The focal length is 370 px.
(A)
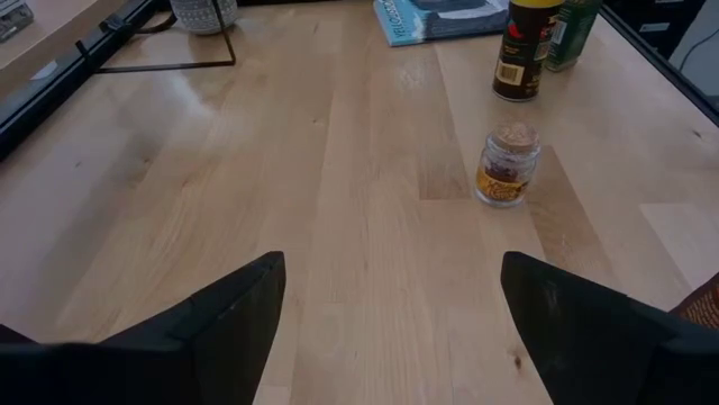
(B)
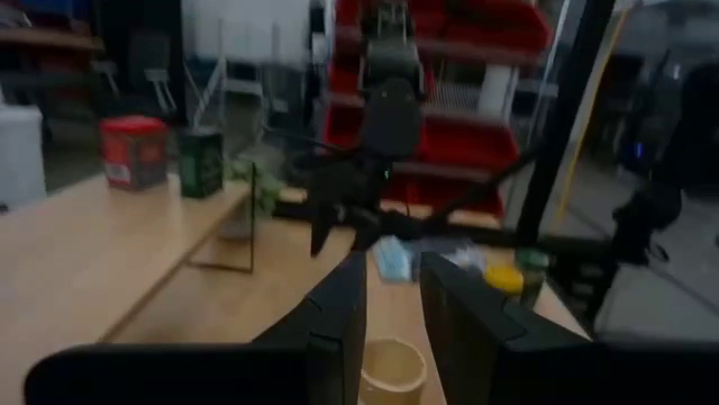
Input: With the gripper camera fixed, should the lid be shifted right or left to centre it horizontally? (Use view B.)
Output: Right
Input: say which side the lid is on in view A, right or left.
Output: Right
